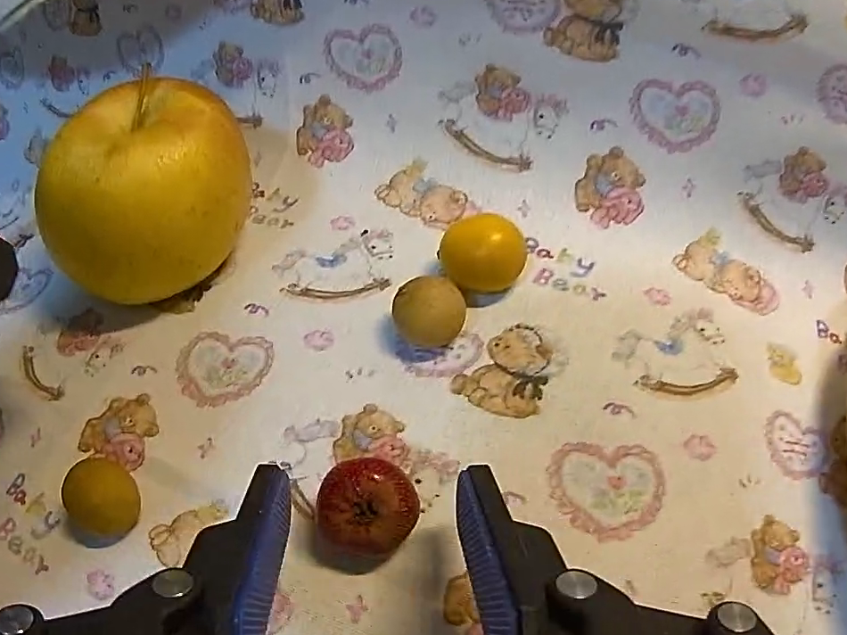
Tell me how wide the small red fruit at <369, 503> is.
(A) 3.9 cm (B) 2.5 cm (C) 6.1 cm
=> B
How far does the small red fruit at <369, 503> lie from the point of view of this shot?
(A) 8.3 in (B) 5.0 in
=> B
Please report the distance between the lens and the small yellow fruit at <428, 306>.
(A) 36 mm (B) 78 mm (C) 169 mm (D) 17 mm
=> C
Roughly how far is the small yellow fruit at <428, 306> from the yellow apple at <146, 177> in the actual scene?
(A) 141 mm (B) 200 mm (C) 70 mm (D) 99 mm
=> D
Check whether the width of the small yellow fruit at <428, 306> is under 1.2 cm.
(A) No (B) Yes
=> A
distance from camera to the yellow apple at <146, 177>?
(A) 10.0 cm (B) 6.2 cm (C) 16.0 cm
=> C
